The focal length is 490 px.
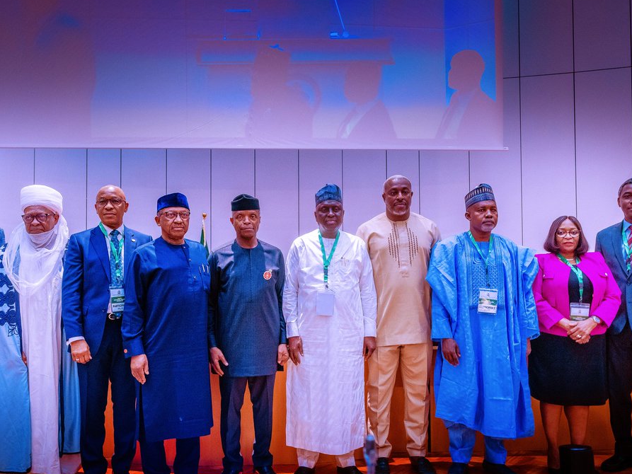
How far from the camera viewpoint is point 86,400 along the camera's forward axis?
8.79ft

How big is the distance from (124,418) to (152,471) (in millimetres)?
335

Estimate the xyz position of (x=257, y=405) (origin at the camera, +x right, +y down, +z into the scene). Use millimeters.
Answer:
(-347, 1000, 2867)

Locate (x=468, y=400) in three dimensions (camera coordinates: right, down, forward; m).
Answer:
(0.91, 0.98, 2.98)

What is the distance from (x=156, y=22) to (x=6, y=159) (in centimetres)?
205

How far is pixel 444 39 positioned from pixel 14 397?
3.96 m

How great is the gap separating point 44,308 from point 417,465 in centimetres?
245

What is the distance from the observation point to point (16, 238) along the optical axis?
2741 mm

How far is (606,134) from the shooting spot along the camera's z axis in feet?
16.2

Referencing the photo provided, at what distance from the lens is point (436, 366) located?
10.3 feet

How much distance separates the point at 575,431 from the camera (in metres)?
3.12

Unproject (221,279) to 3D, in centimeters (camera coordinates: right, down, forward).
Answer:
(-56, 25, 285)

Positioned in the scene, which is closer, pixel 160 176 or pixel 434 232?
pixel 434 232

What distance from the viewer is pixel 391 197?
3210 mm

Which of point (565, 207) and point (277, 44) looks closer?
point (277, 44)

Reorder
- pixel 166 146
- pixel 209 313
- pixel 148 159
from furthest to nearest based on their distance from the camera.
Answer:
1. pixel 148 159
2. pixel 166 146
3. pixel 209 313

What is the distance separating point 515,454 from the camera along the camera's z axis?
3512mm

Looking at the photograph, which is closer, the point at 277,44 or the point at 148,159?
the point at 277,44

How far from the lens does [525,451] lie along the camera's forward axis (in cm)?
353

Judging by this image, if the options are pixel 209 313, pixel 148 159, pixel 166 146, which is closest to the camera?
pixel 209 313

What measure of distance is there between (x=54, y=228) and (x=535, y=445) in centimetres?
354

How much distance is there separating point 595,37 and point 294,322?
4.22 metres

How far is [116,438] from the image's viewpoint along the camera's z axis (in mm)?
2748
